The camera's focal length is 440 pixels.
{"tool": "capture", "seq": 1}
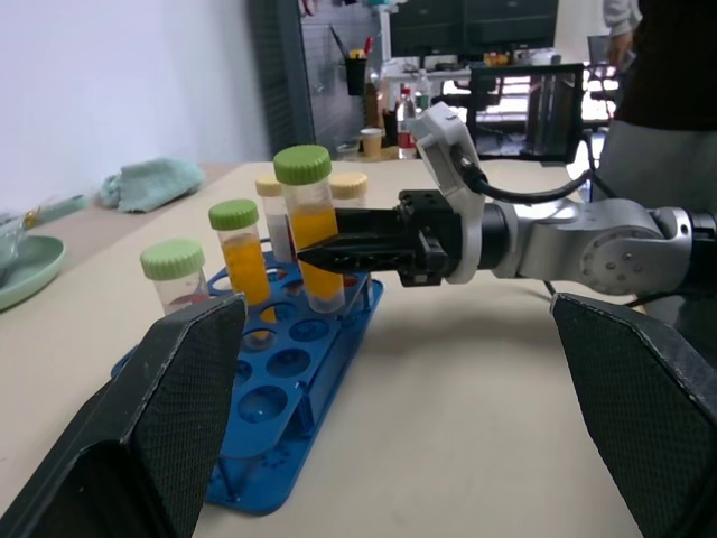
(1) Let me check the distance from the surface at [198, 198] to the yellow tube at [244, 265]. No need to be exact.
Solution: about 48 centimetres
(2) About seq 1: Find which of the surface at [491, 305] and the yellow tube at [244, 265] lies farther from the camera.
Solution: the surface at [491, 305]
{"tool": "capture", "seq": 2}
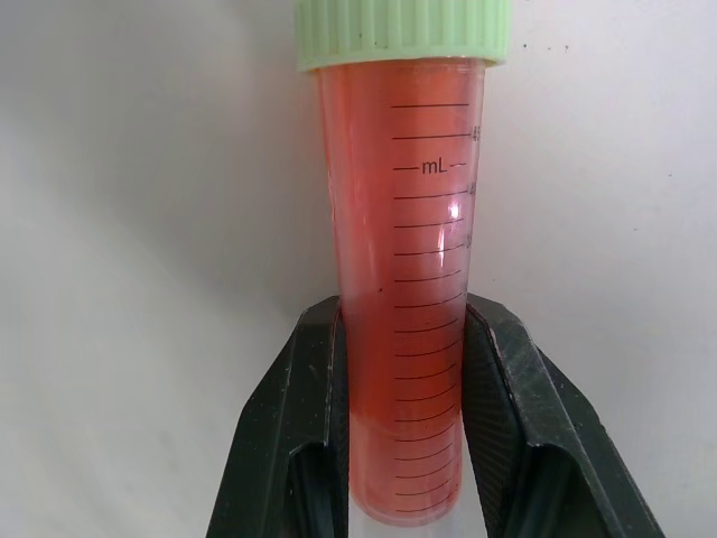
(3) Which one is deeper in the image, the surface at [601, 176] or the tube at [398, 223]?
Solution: the surface at [601, 176]
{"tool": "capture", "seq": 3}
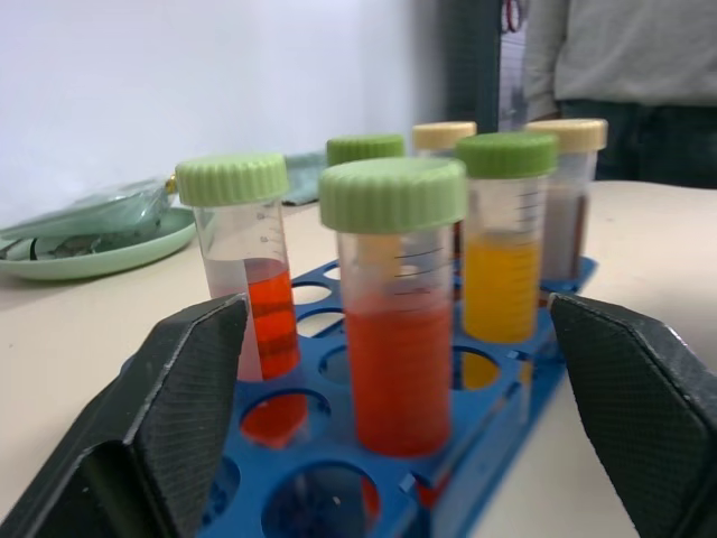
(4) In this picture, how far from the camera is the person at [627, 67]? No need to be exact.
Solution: about 78 centimetres
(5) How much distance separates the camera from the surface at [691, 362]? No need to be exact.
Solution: about 6 centimetres
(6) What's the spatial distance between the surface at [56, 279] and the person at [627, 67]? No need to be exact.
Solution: about 93 centimetres
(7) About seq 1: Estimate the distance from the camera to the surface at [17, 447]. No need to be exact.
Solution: about 29 centimetres
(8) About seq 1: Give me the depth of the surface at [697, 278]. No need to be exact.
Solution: about 29 centimetres
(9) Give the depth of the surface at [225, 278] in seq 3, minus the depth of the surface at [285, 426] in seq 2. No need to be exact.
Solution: 9 centimetres
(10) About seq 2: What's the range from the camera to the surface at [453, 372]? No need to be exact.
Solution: about 9 centimetres
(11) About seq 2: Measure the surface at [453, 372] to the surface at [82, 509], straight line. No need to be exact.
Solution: about 12 centimetres
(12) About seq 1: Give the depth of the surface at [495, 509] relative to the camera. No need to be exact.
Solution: about 23 centimetres
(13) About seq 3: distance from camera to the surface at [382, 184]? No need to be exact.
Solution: about 10 centimetres
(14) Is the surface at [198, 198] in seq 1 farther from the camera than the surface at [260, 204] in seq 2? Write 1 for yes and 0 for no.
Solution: 1
